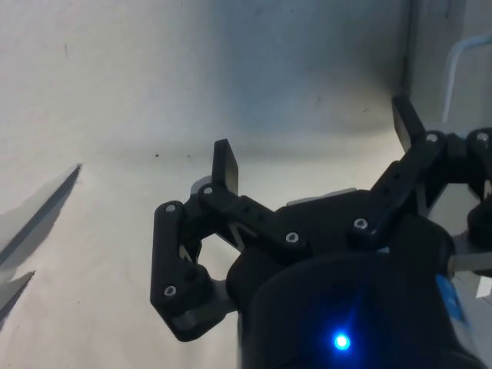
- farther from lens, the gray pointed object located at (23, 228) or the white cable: the gray pointed object
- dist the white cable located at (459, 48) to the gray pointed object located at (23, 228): 37 centimetres
